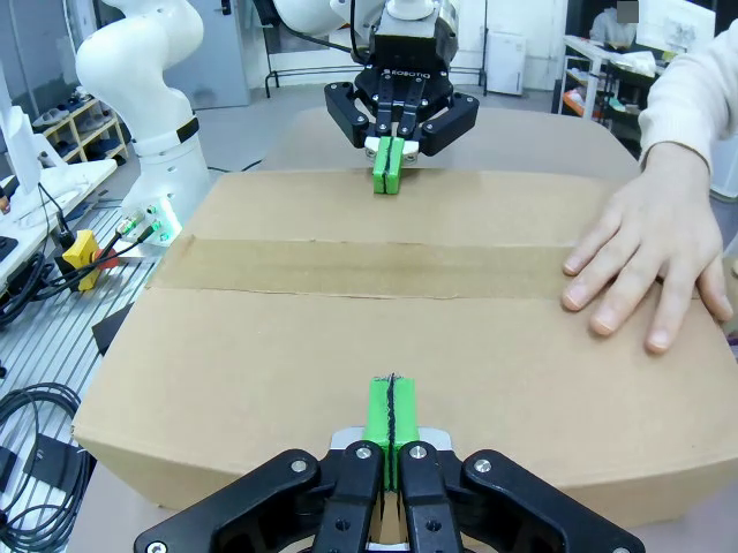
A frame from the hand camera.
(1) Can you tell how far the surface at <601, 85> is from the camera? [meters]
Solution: ~2.23 m
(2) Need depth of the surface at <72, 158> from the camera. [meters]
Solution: ~2.43 m
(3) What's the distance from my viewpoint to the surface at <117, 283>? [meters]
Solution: ~0.62 m
